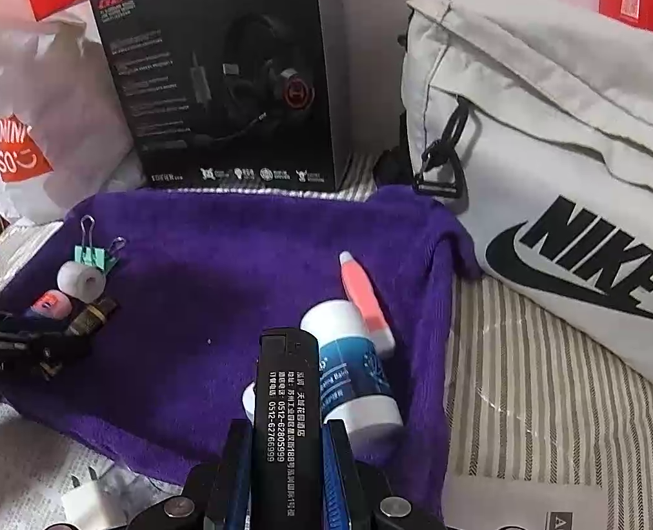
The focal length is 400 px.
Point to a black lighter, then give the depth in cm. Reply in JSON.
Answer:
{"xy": [284, 421], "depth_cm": 11.3}

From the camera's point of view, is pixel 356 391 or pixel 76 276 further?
pixel 76 276

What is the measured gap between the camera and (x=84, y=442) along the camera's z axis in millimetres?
175

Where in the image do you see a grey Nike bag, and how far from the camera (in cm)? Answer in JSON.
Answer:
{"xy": [602, 215], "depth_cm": 17.6}

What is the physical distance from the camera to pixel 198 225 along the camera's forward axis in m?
0.318

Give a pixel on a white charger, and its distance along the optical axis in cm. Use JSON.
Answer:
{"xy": [92, 505], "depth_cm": 13.8}

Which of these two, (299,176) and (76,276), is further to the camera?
(299,176)

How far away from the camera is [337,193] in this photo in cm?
36.8

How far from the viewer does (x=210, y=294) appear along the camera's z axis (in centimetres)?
26.9

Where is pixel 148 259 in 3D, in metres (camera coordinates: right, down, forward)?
(-0.146, -0.008, 0.305)

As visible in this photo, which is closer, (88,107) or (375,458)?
(375,458)

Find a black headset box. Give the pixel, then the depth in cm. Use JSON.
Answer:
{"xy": [228, 73], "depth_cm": 30.3}

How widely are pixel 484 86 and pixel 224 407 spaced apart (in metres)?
0.240

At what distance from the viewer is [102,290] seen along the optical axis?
0.281 m

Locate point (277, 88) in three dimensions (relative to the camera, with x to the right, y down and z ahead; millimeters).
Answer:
(-37, -149, 307)

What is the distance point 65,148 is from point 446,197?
34.6 centimetres

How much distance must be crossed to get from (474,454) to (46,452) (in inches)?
9.96

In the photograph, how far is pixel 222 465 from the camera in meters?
0.085

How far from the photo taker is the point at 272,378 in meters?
0.123

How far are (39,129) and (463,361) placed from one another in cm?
39.8

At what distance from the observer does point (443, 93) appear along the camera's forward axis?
222 mm
